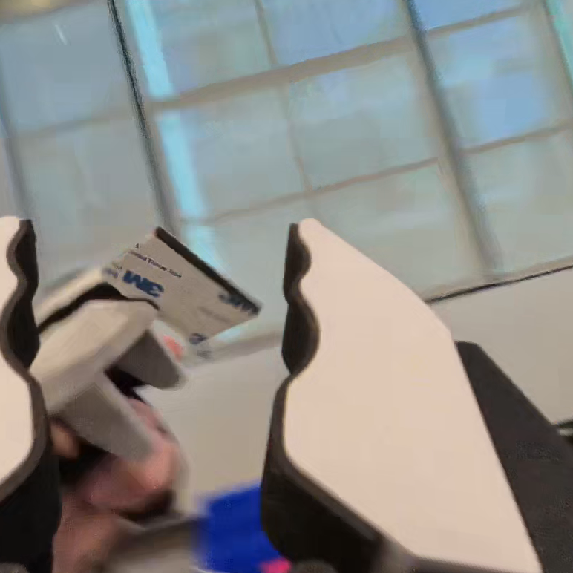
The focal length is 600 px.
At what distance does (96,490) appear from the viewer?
25.1 cm

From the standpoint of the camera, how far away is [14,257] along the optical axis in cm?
10.3

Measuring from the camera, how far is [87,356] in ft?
0.592

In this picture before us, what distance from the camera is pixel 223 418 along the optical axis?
295.0 centimetres

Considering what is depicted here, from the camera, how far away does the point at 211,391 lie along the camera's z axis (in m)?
2.947

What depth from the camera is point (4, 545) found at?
67mm

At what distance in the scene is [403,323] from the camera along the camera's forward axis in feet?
0.329
